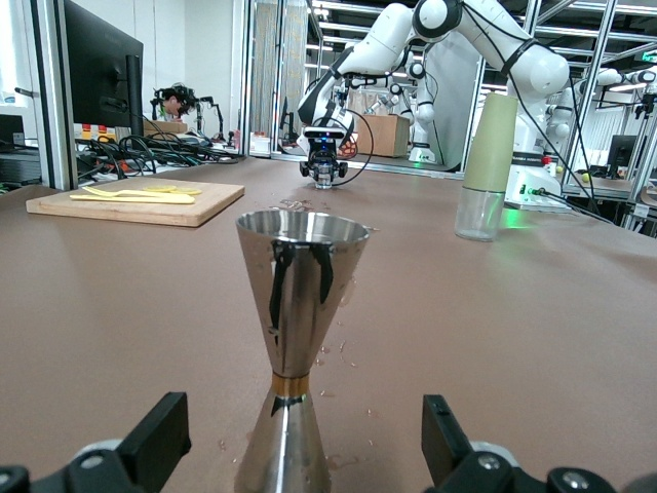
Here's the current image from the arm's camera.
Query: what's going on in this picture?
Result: a metal jigger stands on a brown tabletop between two black gripper fingers, with a white robot arm and lab equipment behind it.
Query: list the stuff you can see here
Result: a jigger, a wooden board with yellow utensils, a green and clear bottle-like container, robot arms, a monitor, cables and cardboard boxes.
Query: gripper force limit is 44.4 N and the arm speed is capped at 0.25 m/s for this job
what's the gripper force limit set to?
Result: the gripper force limit is 44.4 N.
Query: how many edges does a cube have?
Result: twelve edges
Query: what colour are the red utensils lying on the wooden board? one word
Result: yellow
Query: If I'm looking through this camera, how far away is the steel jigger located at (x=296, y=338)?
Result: 142 mm
